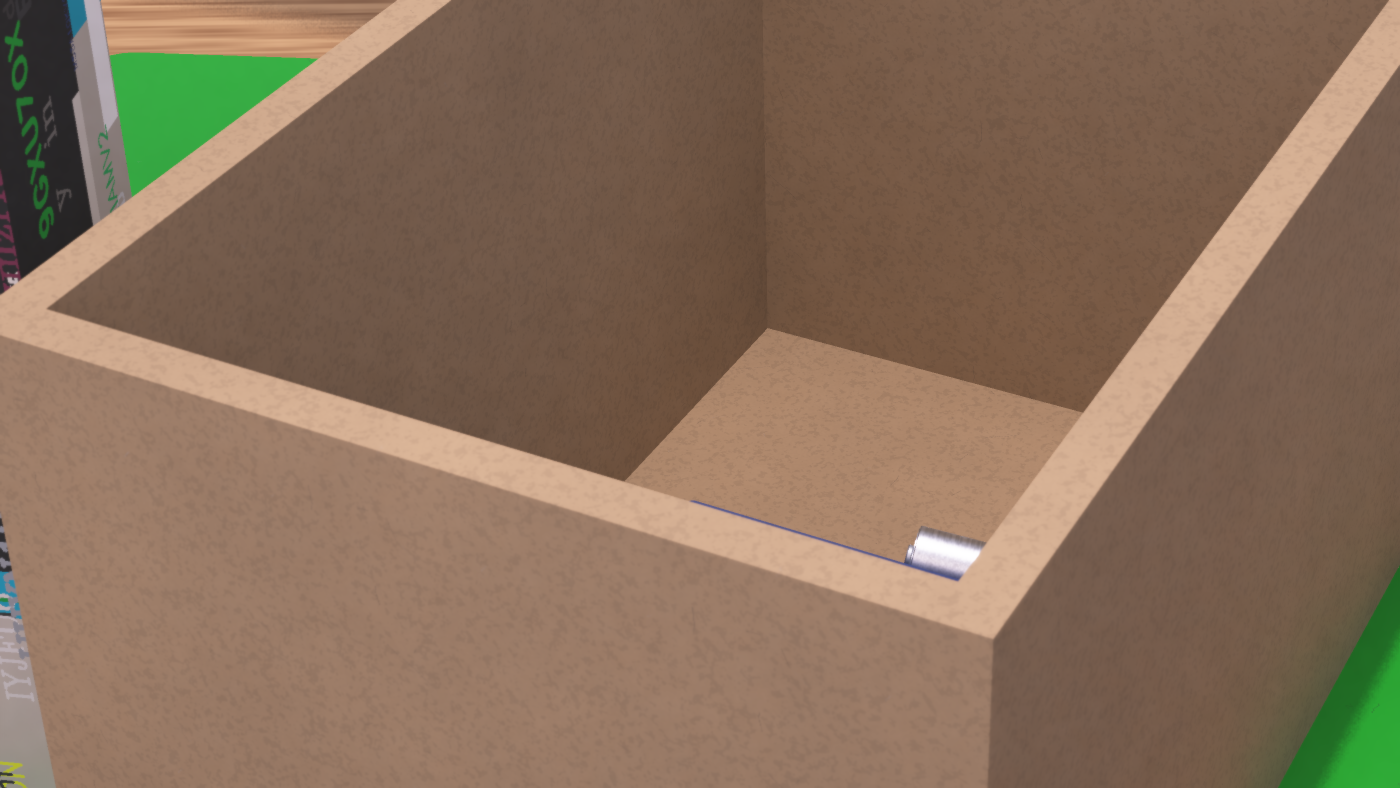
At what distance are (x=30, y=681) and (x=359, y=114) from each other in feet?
0.488

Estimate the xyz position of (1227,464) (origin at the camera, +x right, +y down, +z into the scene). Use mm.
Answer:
(98, 13, 540)

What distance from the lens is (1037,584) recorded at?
45.0 cm

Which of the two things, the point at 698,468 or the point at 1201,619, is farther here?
the point at 698,468

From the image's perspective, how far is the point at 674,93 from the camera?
726 mm

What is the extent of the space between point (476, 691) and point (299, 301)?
0.125m

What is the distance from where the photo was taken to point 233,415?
0.495 meters

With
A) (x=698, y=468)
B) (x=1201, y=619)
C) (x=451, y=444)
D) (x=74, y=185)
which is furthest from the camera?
(x=698, y=468)

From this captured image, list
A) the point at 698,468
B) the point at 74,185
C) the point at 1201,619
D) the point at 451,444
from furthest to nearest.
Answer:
the point at 698,468, the point at 74,185, the point at 1201,619, the point at 451,444

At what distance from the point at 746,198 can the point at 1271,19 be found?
0.158 meters

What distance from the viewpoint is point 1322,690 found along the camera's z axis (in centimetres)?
67.6

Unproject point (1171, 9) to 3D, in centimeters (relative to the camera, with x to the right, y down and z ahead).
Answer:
(11.4, -9.3, 70.2)

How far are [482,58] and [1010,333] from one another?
0.199 meters

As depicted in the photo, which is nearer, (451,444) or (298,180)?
(451,444)

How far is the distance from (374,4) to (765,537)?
57.5 centimetres

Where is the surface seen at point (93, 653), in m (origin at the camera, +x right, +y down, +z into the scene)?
(-0.115, 0.049, 0.551)

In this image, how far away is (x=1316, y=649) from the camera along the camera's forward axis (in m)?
0.658

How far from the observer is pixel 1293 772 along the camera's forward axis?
0.662 meters

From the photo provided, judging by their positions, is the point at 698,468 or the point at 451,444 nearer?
the point at 451,444

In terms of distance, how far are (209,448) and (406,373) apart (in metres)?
0.142

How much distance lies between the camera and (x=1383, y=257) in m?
0.617

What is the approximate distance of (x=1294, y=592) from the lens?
62.1 cm

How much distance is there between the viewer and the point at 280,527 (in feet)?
1.655
